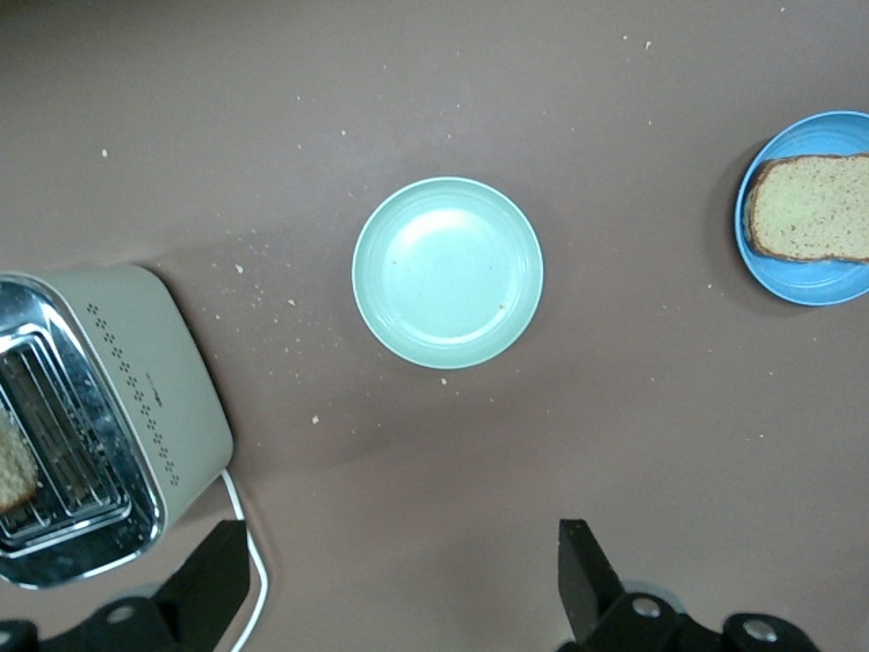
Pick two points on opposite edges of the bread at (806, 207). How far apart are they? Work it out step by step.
Actual size ≈ 10.5 cm
Edge pixels: (806, 156), (806, 260)
Apparent size = 260 - 156 = 104 px
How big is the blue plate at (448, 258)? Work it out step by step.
Actual size ≈ 19.8 cm
Edge pixels: (448, 178), (448, 368)
Apparent size = 368 - 178 = 190 px
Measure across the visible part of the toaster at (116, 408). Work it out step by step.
Actual size ≈ 26.3 cm
Edge pixels: (116, 266), (116, 565)
Apparent size = 565 - 266 = 299 px
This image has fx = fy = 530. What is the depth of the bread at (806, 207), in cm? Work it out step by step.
Distance = focal length * actual size / apparent size = 530 * 10.5 / 104 = 53.5 cm
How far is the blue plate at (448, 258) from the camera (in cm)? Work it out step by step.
Distance = focal length * actual size / apparent size = 530 * 19.8 / 190 = 55.2 cm
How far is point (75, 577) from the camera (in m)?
0.423
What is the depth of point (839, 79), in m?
0.541
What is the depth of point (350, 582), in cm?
62.5
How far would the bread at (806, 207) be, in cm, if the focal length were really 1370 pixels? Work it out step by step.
Distance = focal length * actual size / apparent size = 1370 * 10.5 / 104 = 138.3 cm
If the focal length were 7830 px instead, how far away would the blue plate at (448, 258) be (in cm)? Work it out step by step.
Distance = focal length * actual size / apparent size = 7830 * 19.8 / 190 = 816.0 cm
